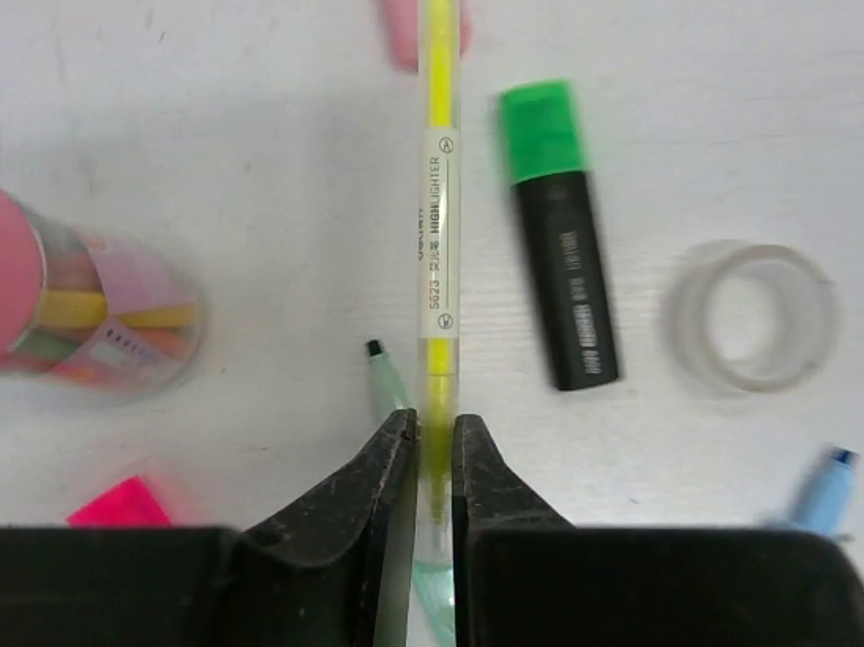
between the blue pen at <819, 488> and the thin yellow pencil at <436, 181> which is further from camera blue pen
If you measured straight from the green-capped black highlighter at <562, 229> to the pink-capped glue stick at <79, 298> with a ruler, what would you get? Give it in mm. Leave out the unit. 143
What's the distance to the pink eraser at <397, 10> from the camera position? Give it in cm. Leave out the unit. 21.3
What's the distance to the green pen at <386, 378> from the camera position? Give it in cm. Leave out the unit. 21.0
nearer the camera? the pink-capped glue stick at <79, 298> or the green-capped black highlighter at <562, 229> pink-capped glue stick
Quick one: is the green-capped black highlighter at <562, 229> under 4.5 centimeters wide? Yes
